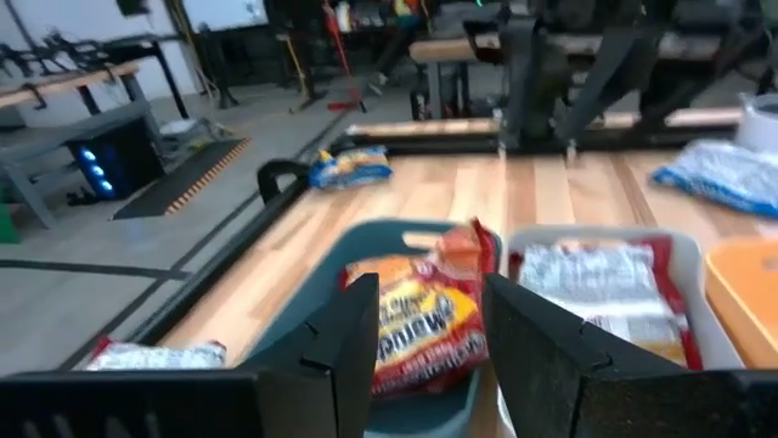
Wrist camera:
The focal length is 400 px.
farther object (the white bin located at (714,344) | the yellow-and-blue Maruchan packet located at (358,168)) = the yellow-and-blue Maruchan packet
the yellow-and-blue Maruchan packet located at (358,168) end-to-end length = 12.9cm
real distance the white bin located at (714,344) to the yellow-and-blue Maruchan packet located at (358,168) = 48.1cm
